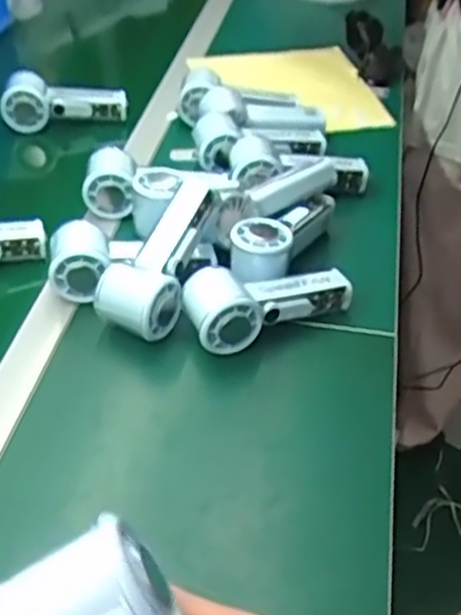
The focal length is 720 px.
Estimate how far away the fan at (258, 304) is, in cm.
64.1
